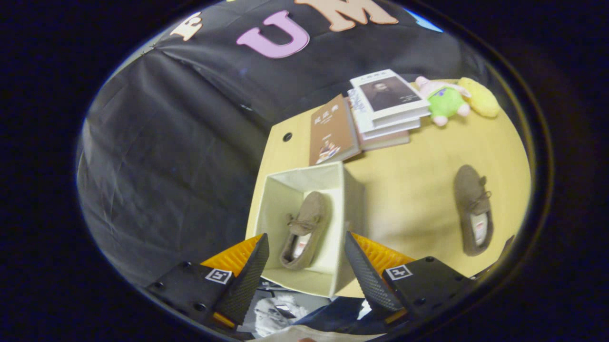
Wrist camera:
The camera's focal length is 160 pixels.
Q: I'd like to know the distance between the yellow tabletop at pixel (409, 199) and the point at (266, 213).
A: 334 mm
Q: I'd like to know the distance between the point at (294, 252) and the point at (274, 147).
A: 560 mm
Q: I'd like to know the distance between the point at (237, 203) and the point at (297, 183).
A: 549 mm
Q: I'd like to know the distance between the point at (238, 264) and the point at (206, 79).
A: 1016 mm
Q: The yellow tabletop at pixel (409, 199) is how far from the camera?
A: 309 mm
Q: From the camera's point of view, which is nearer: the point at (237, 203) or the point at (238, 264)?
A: The point at (238, 264)
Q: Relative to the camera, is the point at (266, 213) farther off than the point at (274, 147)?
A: No
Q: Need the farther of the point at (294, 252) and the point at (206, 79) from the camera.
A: The point at (206, 79)
